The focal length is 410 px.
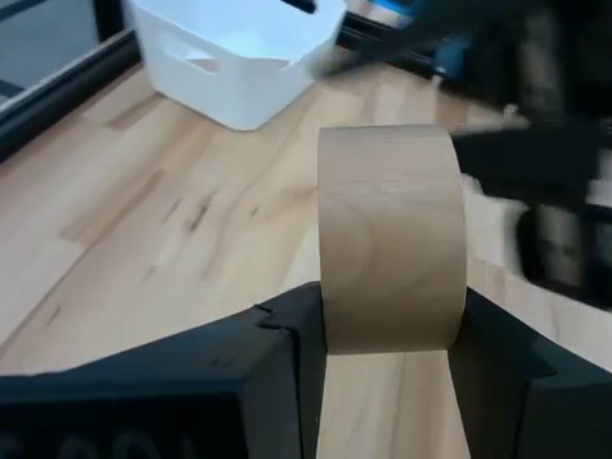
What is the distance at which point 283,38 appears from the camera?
1.651 feet

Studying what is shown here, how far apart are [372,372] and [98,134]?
0.297 metres

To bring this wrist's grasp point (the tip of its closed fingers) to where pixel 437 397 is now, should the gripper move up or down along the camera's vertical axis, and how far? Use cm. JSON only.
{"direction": "down", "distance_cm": 9.3}

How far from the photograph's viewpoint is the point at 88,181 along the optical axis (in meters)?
0.332

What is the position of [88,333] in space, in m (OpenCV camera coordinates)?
(-0.129, 0.062, 0.259)

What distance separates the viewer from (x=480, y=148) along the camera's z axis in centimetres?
13.1

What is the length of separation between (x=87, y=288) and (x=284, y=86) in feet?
0.820

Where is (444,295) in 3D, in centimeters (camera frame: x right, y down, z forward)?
(2.9, 1.4, 8.5)

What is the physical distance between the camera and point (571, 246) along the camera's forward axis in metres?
0.149

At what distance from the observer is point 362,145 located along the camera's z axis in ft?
0.322

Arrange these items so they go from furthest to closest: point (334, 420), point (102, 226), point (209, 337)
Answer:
point (102, 226)
point (334, 420)
point (209, 337)

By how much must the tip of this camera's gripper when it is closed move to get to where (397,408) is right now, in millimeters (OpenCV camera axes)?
(39, 96, 153)

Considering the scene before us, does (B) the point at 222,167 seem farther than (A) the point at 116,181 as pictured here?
Yes

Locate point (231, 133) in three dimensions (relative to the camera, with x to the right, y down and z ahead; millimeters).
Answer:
(-70, -91, 401)

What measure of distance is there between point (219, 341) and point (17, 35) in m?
2.239

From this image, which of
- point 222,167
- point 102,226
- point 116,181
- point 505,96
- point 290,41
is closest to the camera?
point 505,96

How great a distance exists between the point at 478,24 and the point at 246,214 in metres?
0.247

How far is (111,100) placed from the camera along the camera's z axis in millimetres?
397

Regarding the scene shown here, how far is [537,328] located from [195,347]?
0.339 m

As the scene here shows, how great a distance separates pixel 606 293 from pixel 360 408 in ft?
0.543

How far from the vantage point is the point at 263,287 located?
301mm

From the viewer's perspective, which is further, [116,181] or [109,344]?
[116,181]

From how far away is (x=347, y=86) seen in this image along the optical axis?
50.0 centimetres

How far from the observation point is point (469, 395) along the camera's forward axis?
0.082m

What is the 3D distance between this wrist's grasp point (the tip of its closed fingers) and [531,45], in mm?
113

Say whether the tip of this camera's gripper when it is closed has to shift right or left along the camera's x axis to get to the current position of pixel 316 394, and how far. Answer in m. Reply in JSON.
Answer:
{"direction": "left", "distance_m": 0.018}

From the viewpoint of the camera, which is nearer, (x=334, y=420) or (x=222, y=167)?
(x=334, y=420)
